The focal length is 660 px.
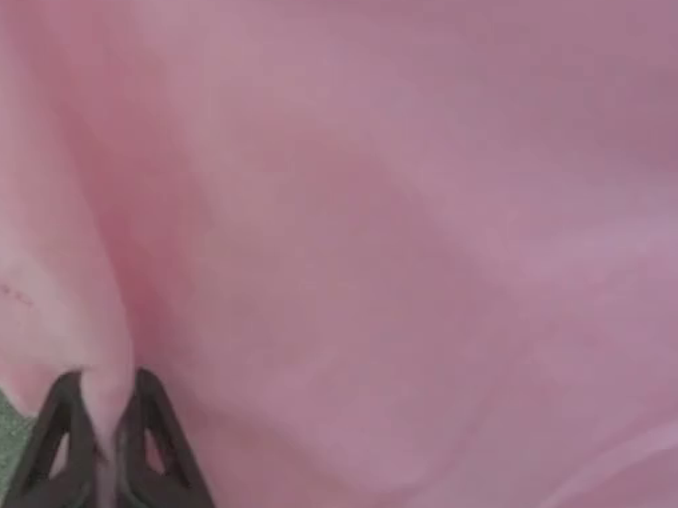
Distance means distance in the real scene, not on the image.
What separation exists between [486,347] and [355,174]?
0.121ft

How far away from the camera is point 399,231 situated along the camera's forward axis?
118 millimetres

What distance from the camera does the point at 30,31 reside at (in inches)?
3.90

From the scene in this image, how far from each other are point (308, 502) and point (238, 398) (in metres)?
0.022

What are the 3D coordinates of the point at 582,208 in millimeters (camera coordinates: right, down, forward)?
(38, -7, 123)

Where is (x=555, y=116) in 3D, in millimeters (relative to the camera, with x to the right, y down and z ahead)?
(34, -22, 124)

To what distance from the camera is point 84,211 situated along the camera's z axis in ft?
0.329

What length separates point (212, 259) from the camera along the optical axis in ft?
0.362

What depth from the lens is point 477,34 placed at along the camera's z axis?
0.396ft

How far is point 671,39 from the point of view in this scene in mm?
129

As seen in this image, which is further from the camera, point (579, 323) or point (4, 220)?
point (579, 323)

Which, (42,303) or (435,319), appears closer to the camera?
(42,303)

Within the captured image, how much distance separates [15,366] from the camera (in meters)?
0.097

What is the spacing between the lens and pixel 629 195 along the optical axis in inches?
4.95

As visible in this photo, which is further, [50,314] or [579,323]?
[579,323]

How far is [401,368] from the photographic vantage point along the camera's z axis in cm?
11.9

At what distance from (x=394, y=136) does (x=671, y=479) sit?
0.077m

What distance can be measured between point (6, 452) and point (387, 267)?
0.075 metres

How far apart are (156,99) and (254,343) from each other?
1.74 inches

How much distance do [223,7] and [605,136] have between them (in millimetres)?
66

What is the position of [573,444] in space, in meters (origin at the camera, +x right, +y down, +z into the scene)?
(0.039, 0.033, 0.126)
